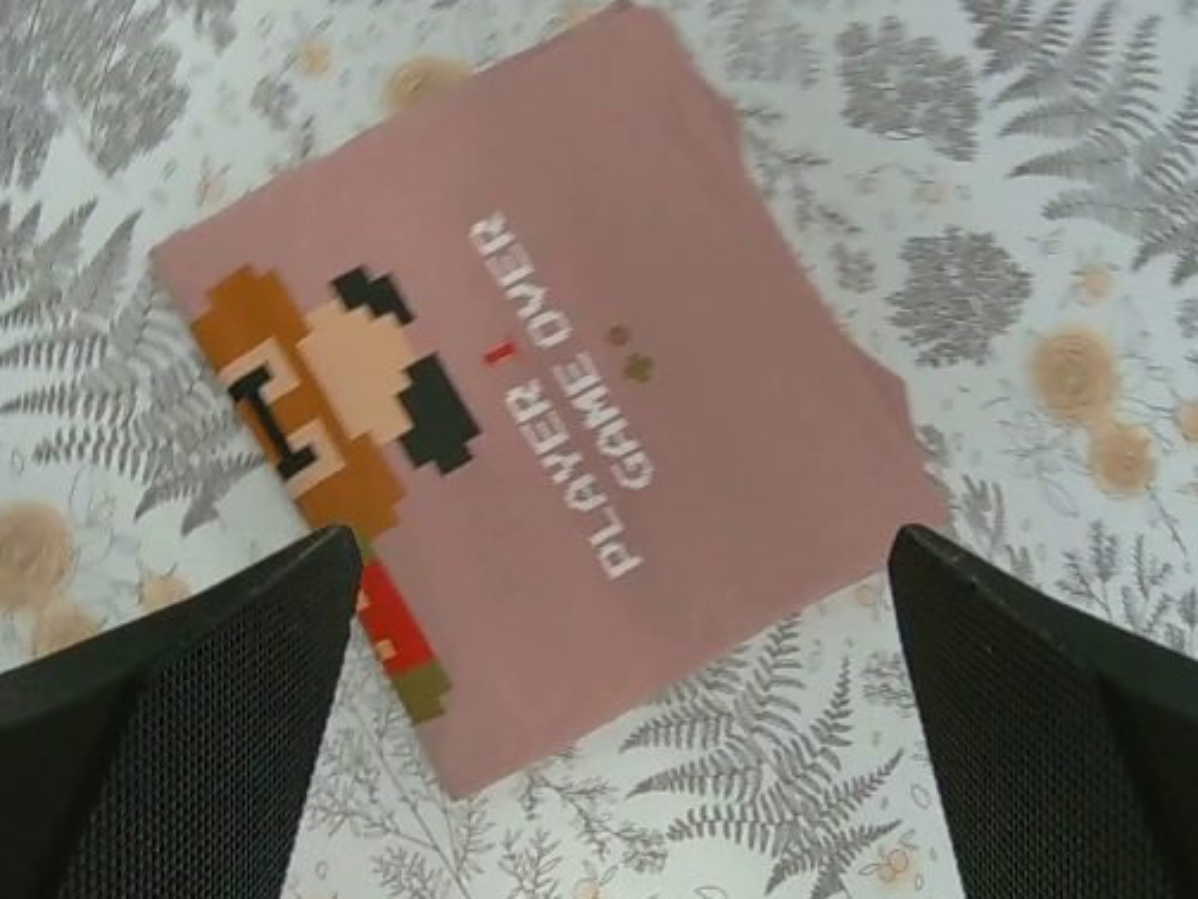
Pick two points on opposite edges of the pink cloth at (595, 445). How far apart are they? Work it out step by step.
Real size ≈ 23.5 cm
Opposite edges: (411, 113), (713, 658)
Apparent size = √((713 − 411)² + (658 − 113)²) = 623 px
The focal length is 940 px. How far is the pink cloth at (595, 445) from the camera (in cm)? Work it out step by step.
Distance from the camera = focal length × real size ÷ apparent size = 940 × 23.5 ÷ 623 = 35.5 cm
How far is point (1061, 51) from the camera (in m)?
0.40
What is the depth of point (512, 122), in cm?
35.6
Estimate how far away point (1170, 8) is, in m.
0.41
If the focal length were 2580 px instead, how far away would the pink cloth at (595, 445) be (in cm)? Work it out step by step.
Distance from the camera = focal length × real size ÷ apparent size = 2580 × 23.5 ÷ 623 = 97.3 cm
